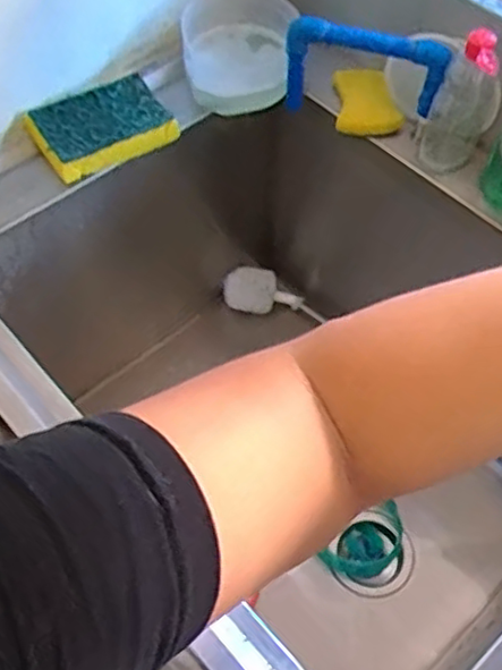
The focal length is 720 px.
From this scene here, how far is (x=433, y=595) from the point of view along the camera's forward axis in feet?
3.051

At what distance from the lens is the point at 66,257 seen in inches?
32.87

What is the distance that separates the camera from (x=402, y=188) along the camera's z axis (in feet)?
4.063

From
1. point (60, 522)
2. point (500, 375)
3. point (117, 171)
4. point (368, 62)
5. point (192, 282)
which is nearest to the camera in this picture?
point (60, 522)

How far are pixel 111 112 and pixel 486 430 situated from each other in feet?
2.088

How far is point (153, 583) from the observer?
0.712 ft

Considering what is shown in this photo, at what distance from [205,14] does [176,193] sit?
21.8 centimetres

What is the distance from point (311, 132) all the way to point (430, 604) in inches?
26.07

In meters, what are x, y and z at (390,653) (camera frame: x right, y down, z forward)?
(0.175, 0.399, 0.897)

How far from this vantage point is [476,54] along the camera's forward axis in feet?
2.256

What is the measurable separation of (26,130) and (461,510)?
0.733 metres

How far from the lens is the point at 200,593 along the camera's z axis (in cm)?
23.5

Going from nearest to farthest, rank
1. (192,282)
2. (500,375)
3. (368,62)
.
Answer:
(500,375), (368,62), (192,282)

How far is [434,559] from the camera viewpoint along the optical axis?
0.954 metres

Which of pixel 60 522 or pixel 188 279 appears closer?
pixel 60 522

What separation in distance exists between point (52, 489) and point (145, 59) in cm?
74.0

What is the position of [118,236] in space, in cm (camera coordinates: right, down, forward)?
(-16.2, -12.0, 88.1)

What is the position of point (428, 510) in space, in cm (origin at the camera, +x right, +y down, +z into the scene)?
(24.4, 24.1, 98.7)

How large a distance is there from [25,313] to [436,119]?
510 mm

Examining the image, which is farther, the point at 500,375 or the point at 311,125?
the point at 311,125

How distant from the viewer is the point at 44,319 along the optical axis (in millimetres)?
880

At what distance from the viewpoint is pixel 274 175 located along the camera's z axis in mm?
1048

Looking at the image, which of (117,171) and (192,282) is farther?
(192,282)
